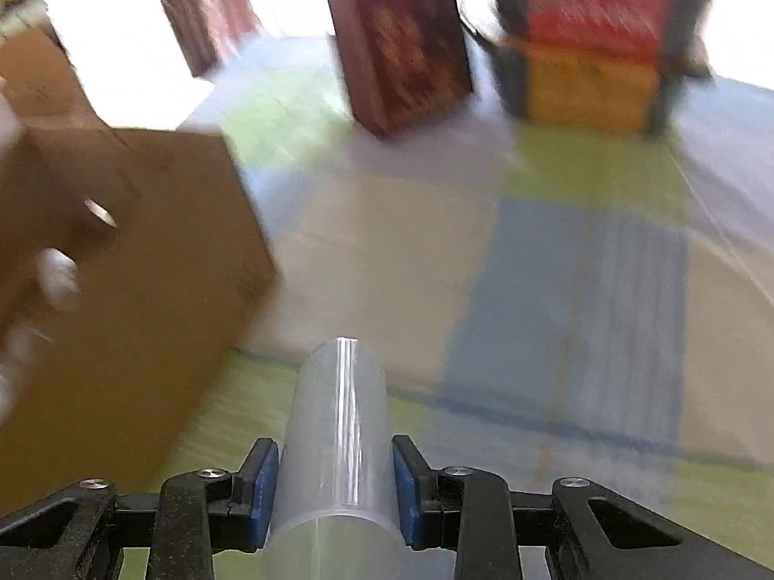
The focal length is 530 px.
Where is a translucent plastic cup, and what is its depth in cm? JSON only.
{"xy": [338, 456], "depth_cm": 11.3}
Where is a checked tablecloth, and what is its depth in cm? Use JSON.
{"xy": [583, 293], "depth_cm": 31.0}
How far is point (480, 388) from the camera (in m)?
0.29
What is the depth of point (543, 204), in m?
0.36
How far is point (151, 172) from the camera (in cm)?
32.2
